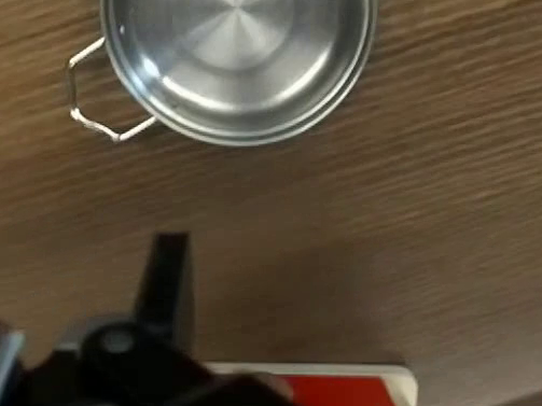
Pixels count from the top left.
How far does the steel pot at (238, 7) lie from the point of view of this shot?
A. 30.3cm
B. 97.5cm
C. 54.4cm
A
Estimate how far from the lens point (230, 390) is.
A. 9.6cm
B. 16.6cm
A
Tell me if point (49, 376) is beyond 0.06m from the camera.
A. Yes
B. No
A
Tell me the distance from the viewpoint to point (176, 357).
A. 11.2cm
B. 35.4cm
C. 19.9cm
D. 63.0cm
A
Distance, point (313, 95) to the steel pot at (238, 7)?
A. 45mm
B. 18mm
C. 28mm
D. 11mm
A
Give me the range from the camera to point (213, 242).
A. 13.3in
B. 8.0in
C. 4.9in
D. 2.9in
A
